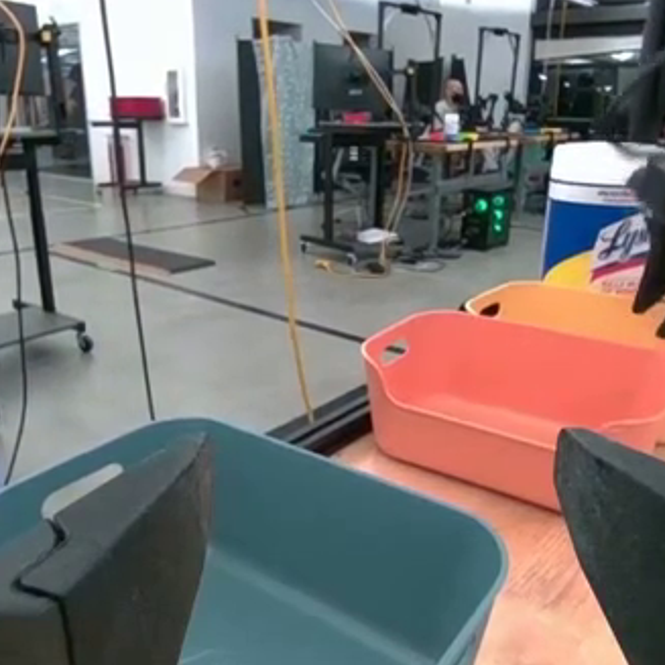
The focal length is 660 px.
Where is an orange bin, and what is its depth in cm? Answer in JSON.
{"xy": [482, 383], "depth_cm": 56.1}
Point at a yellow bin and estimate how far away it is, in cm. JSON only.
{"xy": [582, 312], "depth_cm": 63.2}
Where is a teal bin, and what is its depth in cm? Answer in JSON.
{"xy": [356, 572], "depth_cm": 31.7}
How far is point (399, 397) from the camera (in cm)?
54.5
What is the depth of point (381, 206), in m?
4.273
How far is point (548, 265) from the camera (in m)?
0.661
